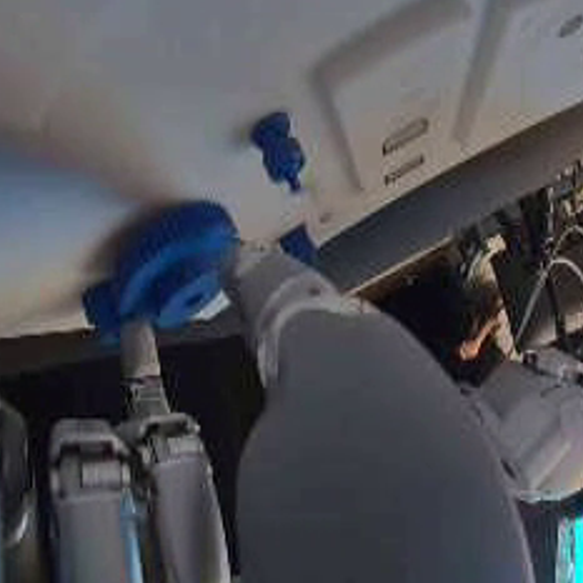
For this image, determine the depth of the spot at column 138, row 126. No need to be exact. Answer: 9 cm, roughly.
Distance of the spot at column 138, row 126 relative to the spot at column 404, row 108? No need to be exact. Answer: About 10 cm apart.
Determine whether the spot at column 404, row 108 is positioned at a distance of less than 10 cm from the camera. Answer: No.
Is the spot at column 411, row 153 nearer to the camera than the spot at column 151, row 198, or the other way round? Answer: Should be the spot at column 151, row 198.
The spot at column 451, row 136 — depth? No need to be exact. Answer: That's 18 cm.
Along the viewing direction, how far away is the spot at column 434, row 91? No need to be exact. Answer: That's 13 cm.
